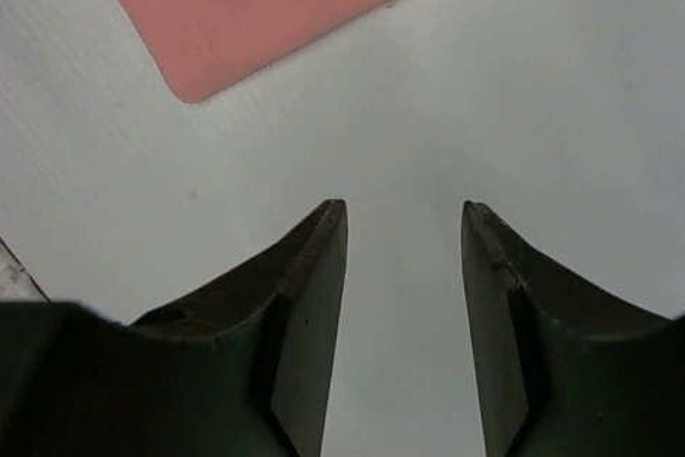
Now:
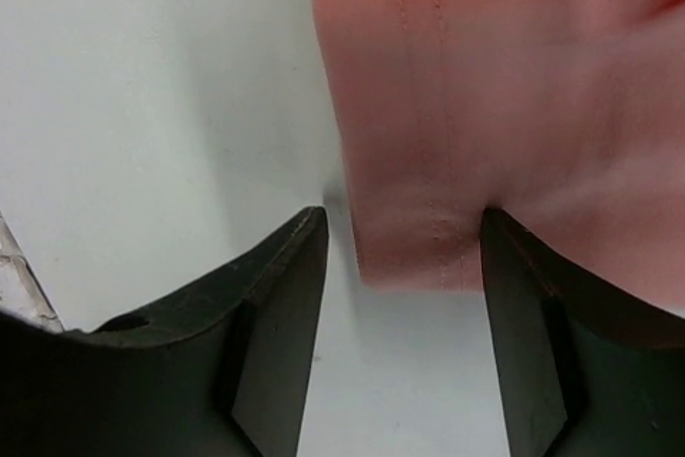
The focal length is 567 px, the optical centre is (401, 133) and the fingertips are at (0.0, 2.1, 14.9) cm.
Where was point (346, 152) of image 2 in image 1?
[138, 26]
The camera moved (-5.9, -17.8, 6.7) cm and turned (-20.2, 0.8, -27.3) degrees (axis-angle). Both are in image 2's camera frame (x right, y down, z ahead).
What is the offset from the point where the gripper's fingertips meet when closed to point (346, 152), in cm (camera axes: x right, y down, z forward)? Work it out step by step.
Match in image 1: (138, 26)
Lens distortion: small
With the camera's turn undone = (138, 26) rotated by (20.2, -0.8, 27.3) degrees = (225, -343)
Disparity in y = -343 − 152 = -495 px
Pixels from centre = -343 − 133 = -476 px
Depth = (focal length × move down − pixels from centre × move ahead) ÷ disparity = (567 × (-17.8) − (-476) × 6.7) ÷ (-495) = (-10092.6 − (-3189.2)) ÷ (-495) = -6903.4 ÷ (-495) = 13.9 cm
Right of the camera = (x − centre x) × depth ÷ focal length = (346 − 401) × 13.9 ÷ 567 = -1.3 cm
Down from the camera = (y − centre y) × depth ÷ focal length = (152 − 133) × 13.9 ÷ 567 = 0.5 cm
Offset = (right, down, depth) − fingertips = (-1.3, 0.5, 13.9) − (0.0, 2.1, 14.9) = (-1.3, -1.6, -1.0) cm
Between the fingers? maybe
